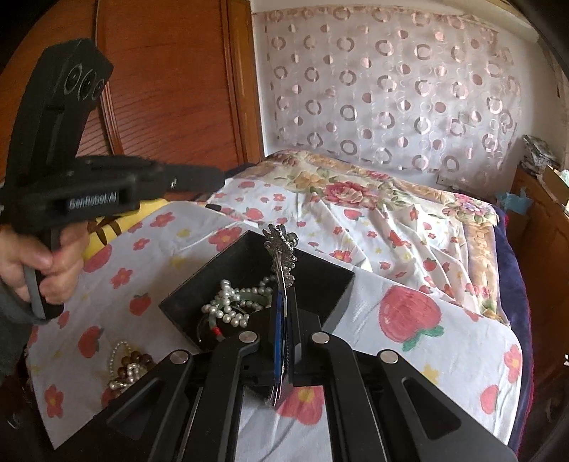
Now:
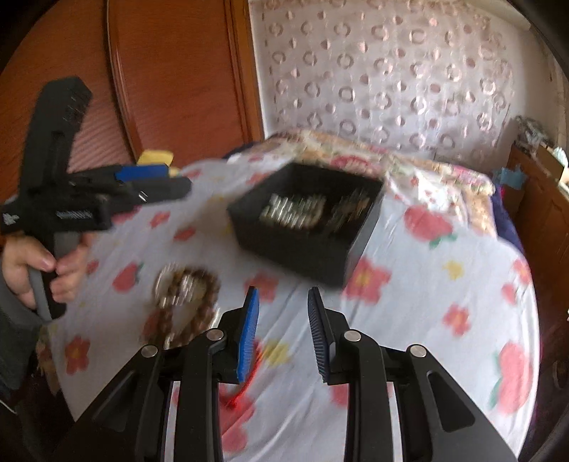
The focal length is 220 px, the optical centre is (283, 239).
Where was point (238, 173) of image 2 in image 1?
[205, 225]
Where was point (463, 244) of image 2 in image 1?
[450, 337]
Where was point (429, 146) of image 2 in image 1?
[432, 168]
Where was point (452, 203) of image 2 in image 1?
[453, 238]
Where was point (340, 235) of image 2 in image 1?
hidden
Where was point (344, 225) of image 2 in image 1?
hidden
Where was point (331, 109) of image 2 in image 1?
[332, 128]
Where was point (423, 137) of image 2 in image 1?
[426, 158]
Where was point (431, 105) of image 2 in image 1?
[435, 125]
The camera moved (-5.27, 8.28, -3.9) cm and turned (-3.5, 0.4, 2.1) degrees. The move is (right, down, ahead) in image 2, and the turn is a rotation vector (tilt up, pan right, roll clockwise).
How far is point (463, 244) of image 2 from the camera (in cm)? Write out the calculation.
In image 1: (450, 337)
Lens distortion: too large to triangulate
Estimated depth ≈ 21.3 cm
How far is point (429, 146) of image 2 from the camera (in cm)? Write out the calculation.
In image 1: (432, 168)
Lens distortion: too large to triangulate
Estimated depth ≈ 148.1 cm
